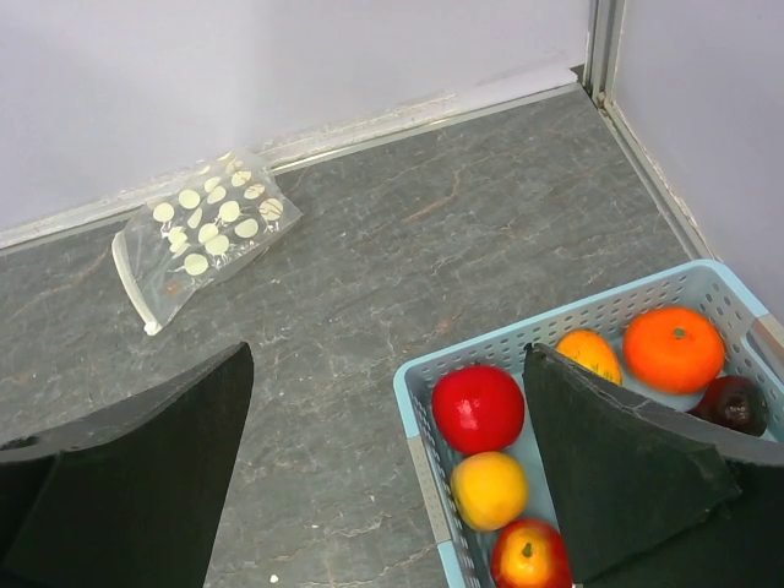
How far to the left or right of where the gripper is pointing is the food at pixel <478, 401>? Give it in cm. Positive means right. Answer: +7.3
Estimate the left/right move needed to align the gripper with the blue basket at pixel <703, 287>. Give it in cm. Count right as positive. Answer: +27.4
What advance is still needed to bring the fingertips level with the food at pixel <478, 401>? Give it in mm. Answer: 99
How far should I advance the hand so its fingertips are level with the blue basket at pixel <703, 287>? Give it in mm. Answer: 184
